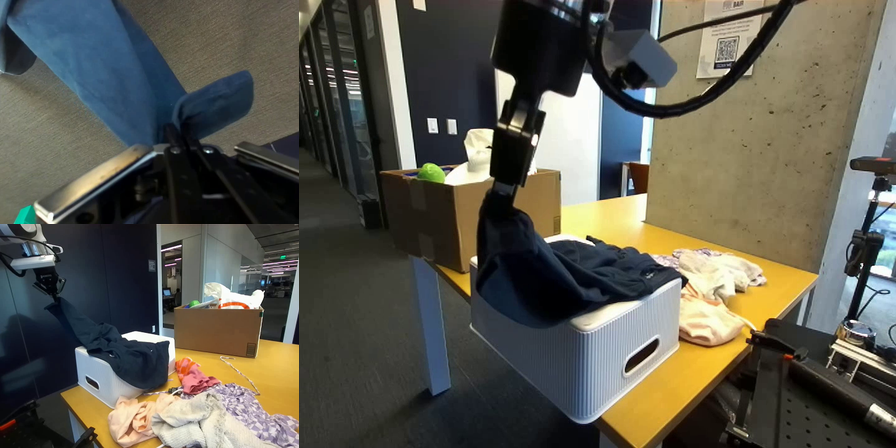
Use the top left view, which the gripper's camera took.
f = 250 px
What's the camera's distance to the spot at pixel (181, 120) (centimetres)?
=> 16.3 centimetres
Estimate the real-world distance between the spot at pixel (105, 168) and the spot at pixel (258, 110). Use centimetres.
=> 153.1 centimetres
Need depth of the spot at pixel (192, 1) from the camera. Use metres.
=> 1.152 metres
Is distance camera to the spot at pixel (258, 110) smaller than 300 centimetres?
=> Yes
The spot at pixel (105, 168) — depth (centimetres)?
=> 11.1 centimetres
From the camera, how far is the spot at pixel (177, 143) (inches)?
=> 5.5 inches
